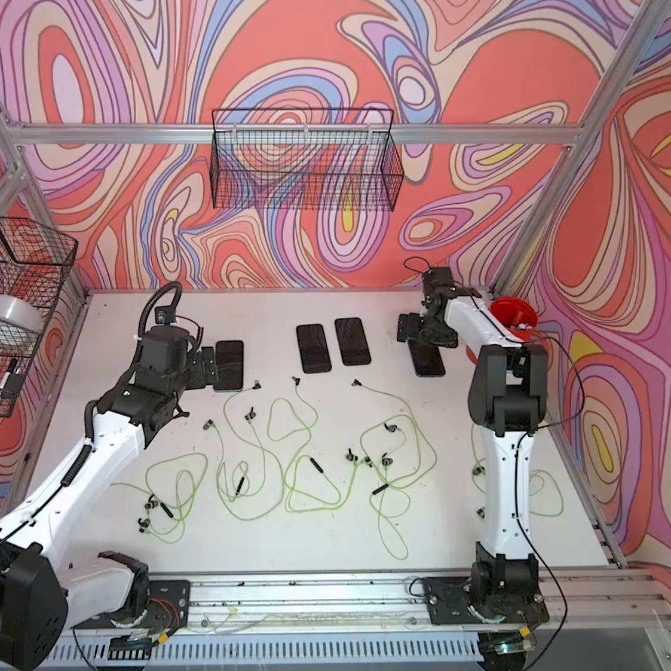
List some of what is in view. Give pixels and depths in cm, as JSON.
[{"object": "white tape roll", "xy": [5, 316], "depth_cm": 74.2}]
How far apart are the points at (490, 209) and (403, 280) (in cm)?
28.1
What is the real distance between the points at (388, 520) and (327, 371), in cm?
35.3
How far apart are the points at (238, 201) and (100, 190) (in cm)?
32.5
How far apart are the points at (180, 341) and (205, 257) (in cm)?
60.4
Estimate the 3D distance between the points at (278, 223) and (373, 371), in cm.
44.1
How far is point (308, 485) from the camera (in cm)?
88.4
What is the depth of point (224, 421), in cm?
97.5
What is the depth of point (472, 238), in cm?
114.3
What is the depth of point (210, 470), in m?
0.91
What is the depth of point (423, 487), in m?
0.89
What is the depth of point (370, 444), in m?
0.94
